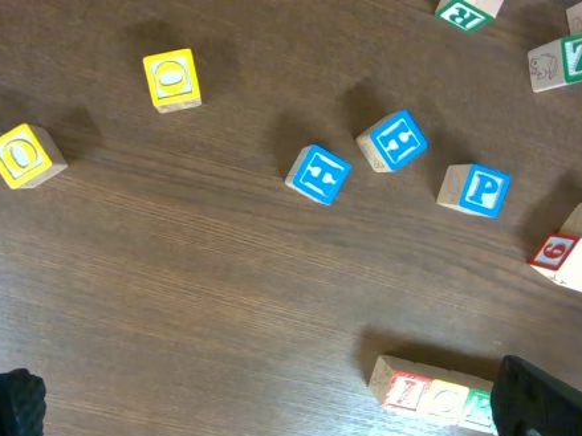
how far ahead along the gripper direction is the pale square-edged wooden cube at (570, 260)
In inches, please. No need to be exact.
Roughly 8 in.
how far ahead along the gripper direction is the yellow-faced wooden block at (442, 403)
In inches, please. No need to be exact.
Roughly 6 in.
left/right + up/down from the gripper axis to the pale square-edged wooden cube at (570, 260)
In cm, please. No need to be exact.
Right by 23 cm and down by 7 cm.
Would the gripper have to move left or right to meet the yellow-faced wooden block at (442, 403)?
Right.
